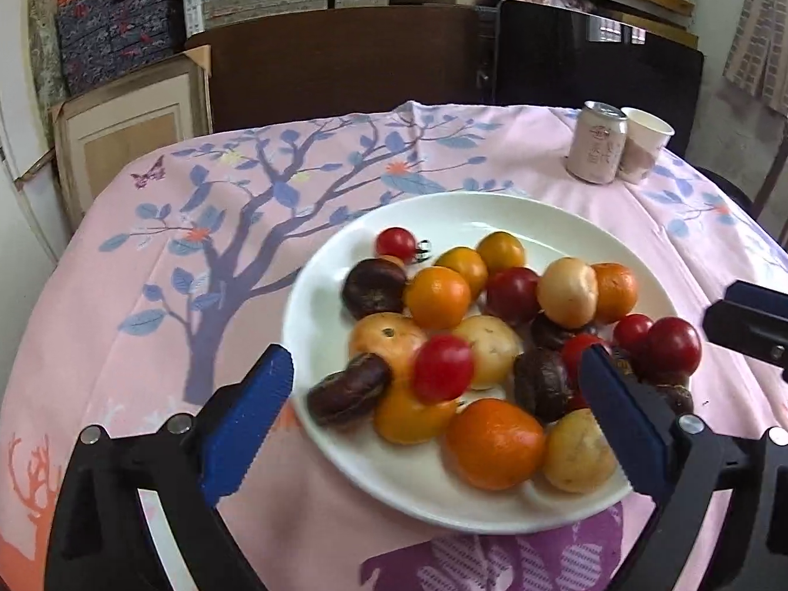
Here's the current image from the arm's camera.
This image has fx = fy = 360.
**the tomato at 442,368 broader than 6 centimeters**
No

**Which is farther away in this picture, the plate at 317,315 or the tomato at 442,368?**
The farther one is the plate.

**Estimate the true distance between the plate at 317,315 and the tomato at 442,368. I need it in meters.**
0.101 meters

